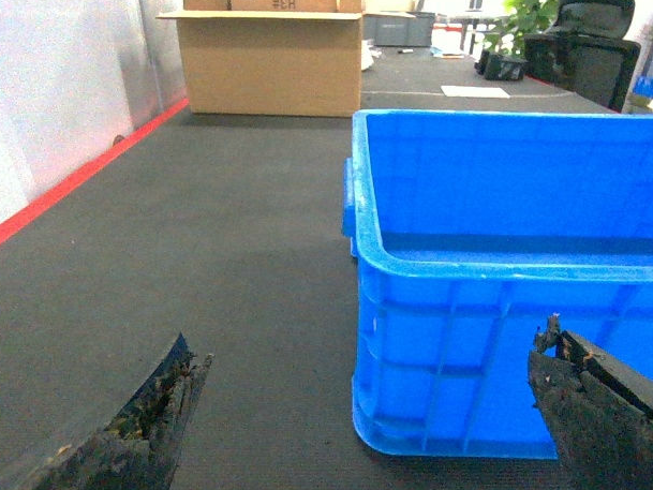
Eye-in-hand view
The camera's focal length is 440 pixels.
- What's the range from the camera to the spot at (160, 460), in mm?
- about 82 mm
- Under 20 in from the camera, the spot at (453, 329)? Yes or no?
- yes
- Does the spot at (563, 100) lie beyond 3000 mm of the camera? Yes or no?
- no
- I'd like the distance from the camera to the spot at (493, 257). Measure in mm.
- about 525 mm
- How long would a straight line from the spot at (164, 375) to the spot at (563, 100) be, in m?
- about 1.634 m
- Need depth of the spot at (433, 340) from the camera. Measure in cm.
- about 25.5 cm
